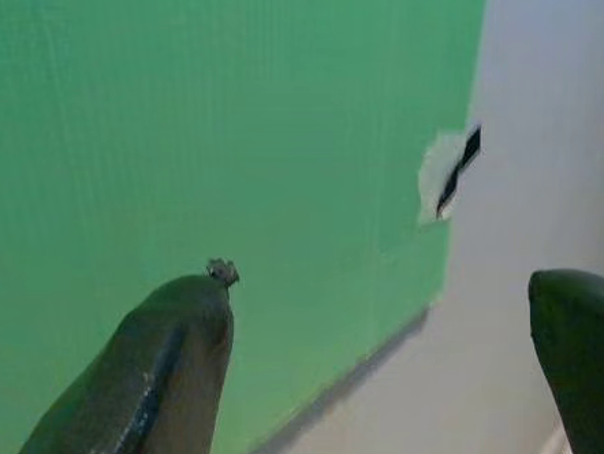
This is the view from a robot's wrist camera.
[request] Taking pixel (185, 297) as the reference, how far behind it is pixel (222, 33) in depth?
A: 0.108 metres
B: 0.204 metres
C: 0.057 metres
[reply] C
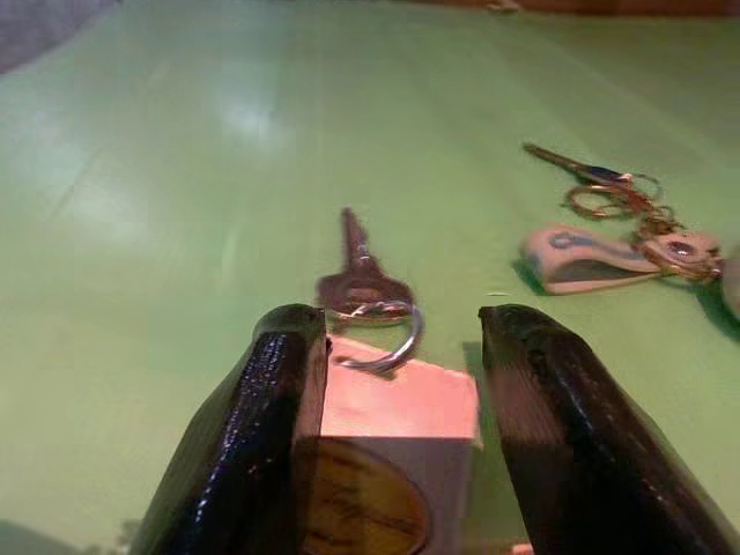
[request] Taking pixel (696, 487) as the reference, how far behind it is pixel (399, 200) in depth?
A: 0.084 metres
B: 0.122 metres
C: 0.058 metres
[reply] B
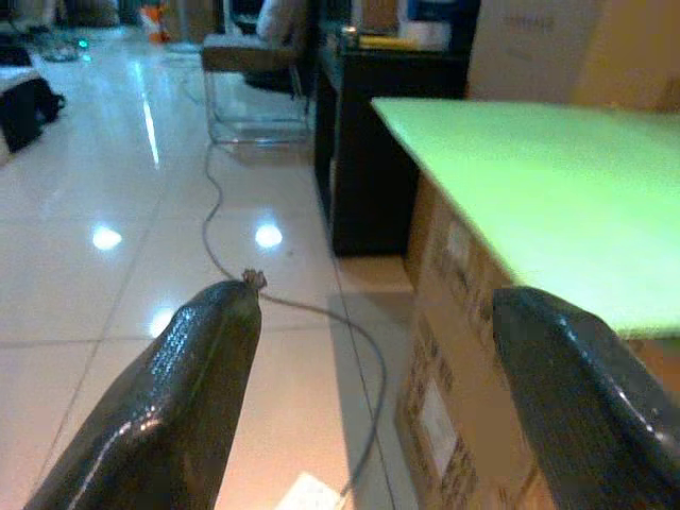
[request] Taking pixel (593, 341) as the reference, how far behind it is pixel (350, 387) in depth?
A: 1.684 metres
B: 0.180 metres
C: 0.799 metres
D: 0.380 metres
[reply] C
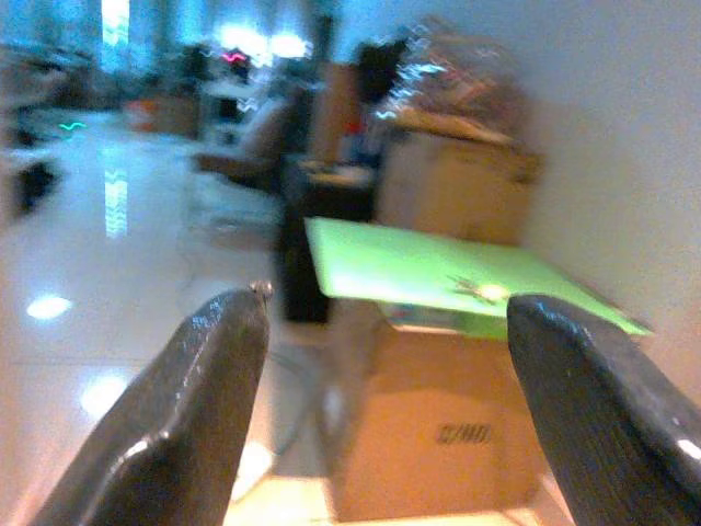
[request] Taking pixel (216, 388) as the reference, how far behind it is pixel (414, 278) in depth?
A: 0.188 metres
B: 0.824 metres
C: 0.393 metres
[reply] B
